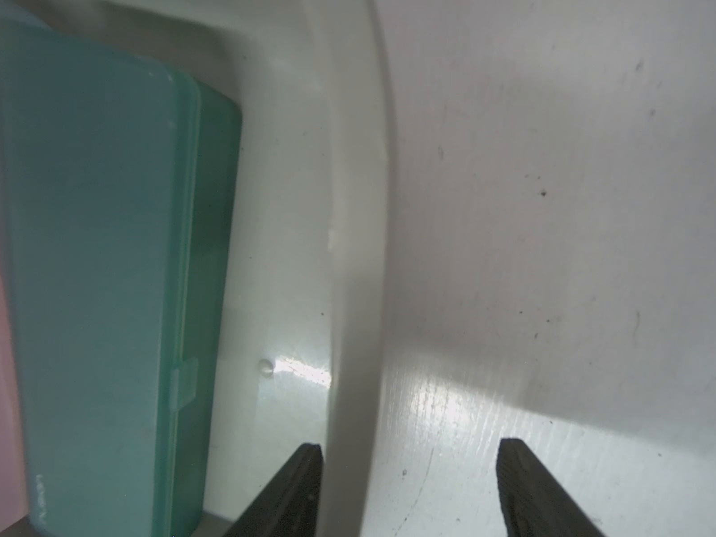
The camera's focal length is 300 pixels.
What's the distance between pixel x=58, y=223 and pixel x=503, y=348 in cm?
16cm

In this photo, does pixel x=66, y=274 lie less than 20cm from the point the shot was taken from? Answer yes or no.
yes

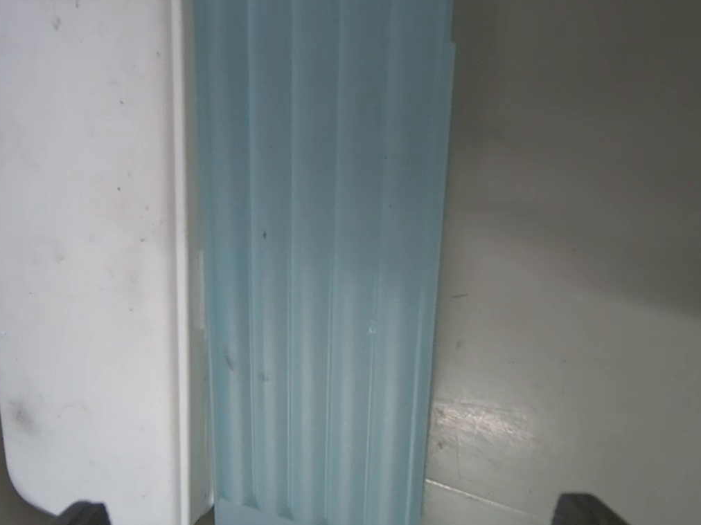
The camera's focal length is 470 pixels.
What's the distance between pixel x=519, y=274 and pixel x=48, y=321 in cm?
16cm

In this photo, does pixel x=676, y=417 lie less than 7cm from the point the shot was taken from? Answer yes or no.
no

